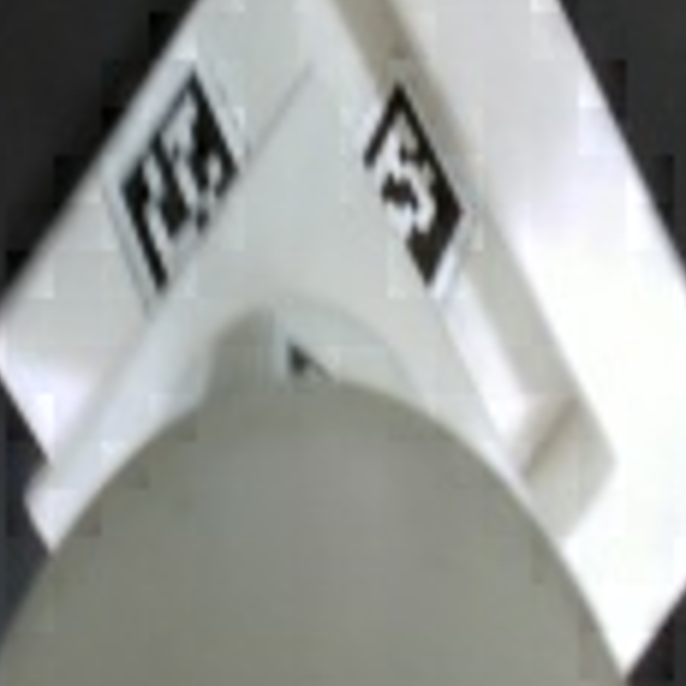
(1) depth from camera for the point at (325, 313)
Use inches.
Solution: About 5.3 inches
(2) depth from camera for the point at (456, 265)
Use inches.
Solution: About 7.3 inches
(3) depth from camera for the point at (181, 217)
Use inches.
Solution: About 6.9 inches
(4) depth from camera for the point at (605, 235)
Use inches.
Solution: About 6.9 inches
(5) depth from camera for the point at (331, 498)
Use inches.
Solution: About 2.7 inches
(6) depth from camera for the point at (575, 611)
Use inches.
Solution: About 3.0 inches
